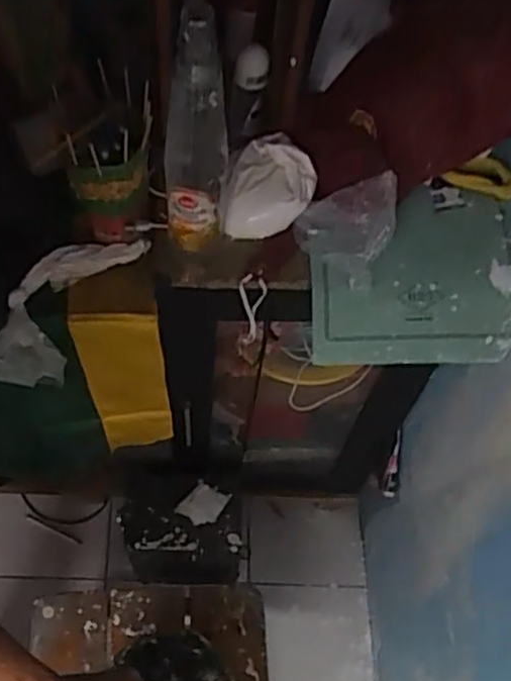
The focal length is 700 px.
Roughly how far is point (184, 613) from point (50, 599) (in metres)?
0.17

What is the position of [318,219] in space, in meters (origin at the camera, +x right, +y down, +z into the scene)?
(0.063, -0.120, 0.792)

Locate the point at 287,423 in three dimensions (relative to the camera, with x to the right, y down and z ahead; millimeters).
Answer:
(48, 142, 1129)

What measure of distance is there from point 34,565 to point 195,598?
642mm

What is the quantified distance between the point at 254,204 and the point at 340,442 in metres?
0.51

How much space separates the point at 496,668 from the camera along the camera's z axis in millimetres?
800

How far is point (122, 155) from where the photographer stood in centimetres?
74.1

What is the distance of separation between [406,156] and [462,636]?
0.60 m

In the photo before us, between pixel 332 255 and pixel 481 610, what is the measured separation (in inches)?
19.19

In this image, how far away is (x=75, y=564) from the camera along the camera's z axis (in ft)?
4.46

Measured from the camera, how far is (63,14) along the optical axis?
85.3cm

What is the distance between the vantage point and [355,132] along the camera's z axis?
839 millimetres

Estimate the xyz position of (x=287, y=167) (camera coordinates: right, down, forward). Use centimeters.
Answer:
(2.9, -17.5, 80.1)

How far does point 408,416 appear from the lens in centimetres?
108.6

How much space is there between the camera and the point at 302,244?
80.1 cm

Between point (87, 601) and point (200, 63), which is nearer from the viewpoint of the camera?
point (200, 63)

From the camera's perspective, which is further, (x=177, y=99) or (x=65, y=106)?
(x=65, y=106)

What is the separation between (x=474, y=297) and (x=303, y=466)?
0.58 meters

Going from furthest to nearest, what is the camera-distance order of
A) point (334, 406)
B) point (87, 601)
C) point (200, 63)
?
point (334, 406), point (87, 601), point (200, 63)

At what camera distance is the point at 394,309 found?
782 mm

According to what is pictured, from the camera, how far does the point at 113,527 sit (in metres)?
1.38

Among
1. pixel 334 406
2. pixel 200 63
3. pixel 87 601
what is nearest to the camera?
pixel 200 63
